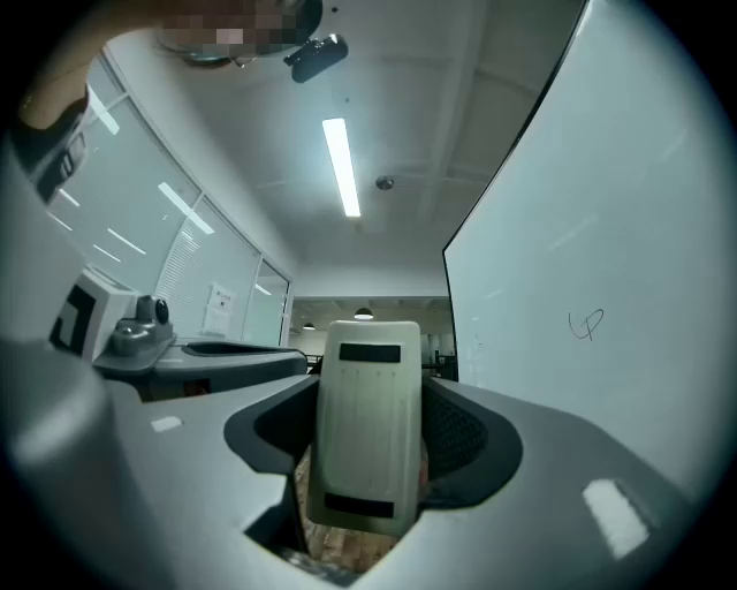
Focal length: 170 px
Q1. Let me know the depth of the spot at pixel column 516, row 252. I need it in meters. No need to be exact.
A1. Its depth is about 0.4m.

